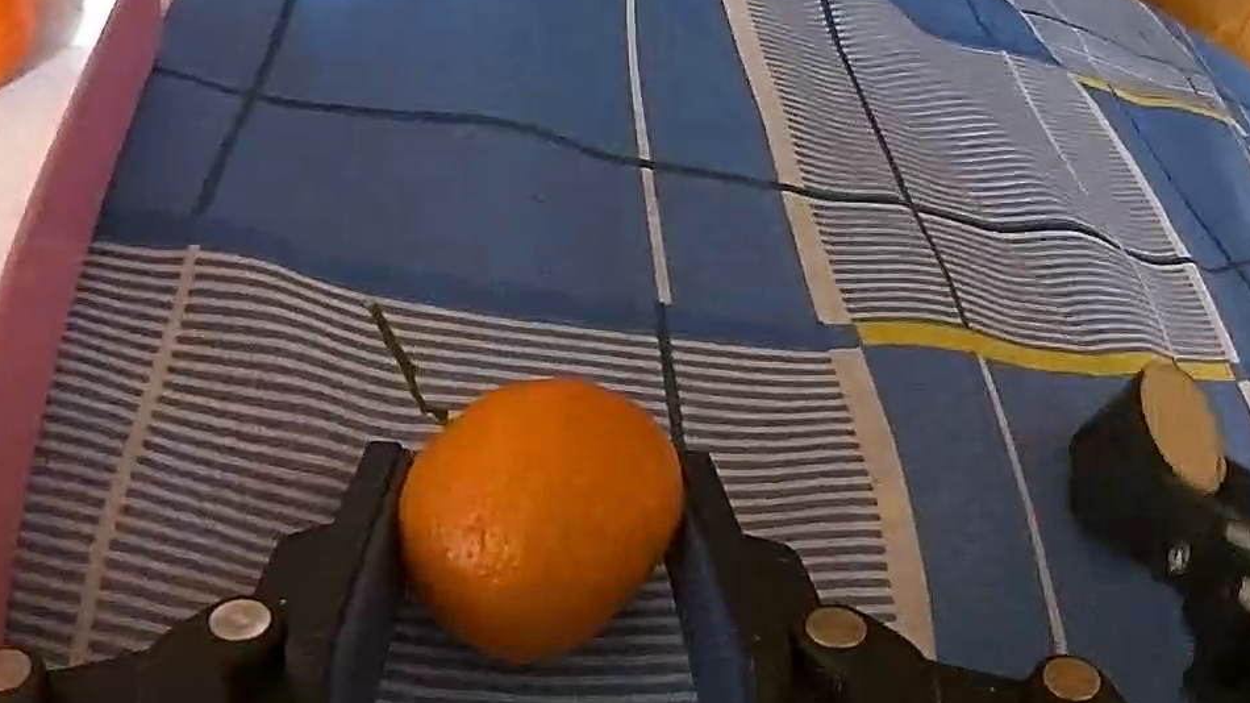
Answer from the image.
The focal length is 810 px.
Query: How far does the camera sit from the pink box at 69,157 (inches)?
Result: 4.6 in, roughly.
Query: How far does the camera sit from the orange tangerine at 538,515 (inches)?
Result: 3.6 in, roughly.
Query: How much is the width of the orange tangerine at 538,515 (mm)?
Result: Around 34 mm across.
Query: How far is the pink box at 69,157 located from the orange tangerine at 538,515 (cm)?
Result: I'd say 9.4 cm.
